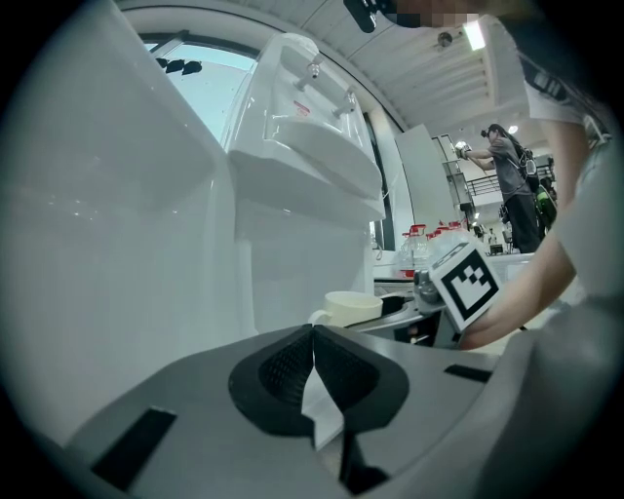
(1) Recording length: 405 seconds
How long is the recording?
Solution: The recording is 405 seconds long.
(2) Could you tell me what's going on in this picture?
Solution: A fisheye view over a gripper's black jaws shows a glossy white fixture with taps, a pale cup, a black-and-white square marker by someone's arm, and a person standing in the background of a bright room.
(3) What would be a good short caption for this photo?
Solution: Gripper's view beside a white water dispenser
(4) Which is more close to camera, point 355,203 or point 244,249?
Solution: Point 244,249
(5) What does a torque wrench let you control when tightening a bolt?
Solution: How much torque is applied
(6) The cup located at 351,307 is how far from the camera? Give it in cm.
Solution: 16.1 cm
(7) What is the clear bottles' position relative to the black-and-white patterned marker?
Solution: The bottles with red caps are behind the marker.
